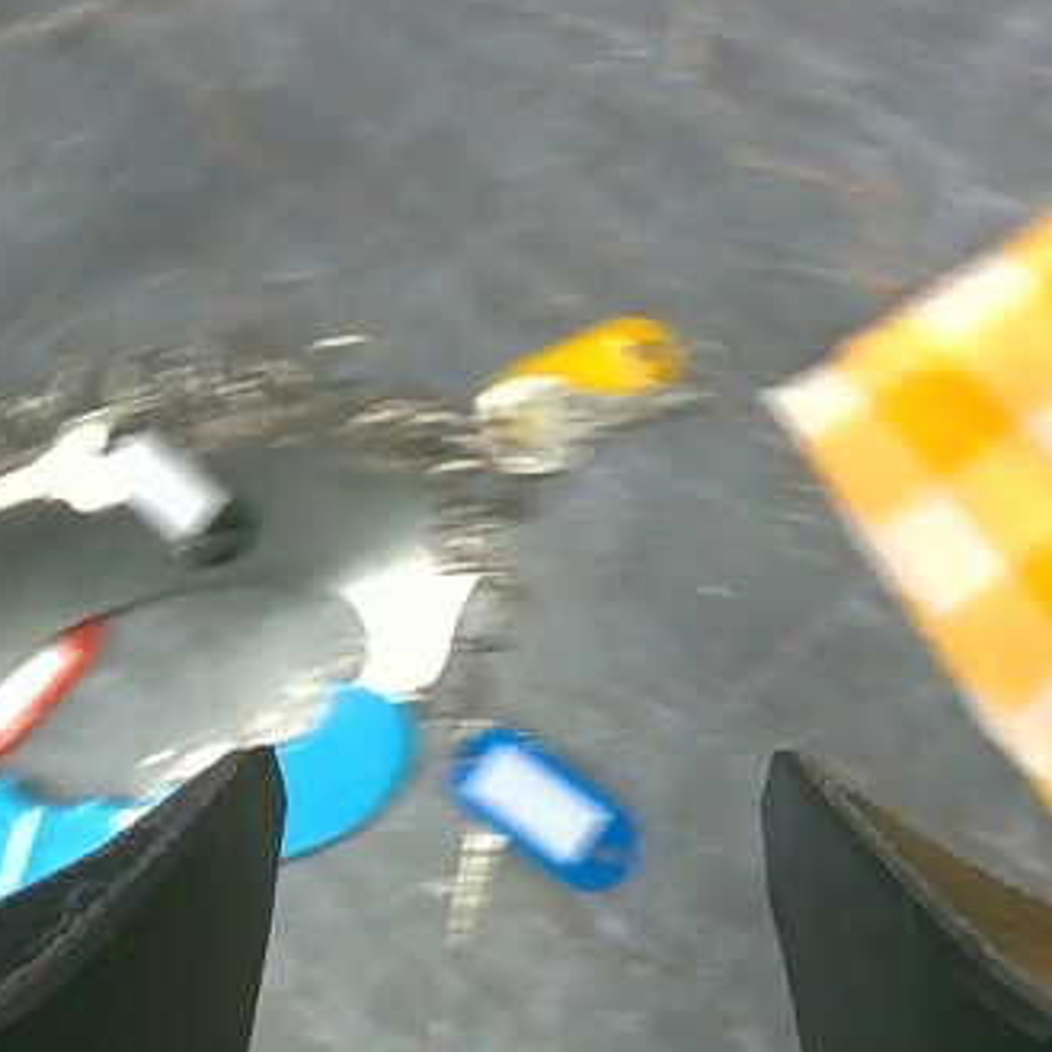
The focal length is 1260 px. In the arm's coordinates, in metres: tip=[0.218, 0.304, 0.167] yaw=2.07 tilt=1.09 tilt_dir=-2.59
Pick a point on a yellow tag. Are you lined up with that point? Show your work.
Yellow tag: pixel (625, 353)
Where the gripper would land if lowered straight down: (593, 833)
Error right in the picture ≈ 0.010 m
Error up in the picture ≈ 0.119 m
Picture right, in the arm's axes = (cos(yaw), sin(yaw)) = (cos(2.07), sin(2.07)) = (-0.479, 0.878)
Picture up, in the arm's axes = (-sin(yaw), cos(yaw)) = (-0.878, -0.479)
Move = error right × picture right + error up × picture up = 0.010 × (-0.479, 0.878) + 0.119 × (-0.878, -0.479) = (-0.109, -0.048) m
Target = tip + move = (0.218, 0.304) + (-0.109, -0.048) = (0.109, 0.256) m
Distance to move = √((-0.109)² + (-0.048)²) = 0.119 m
Lined up (within 0.02 m)? 0.119 ≥ 0.02, so no
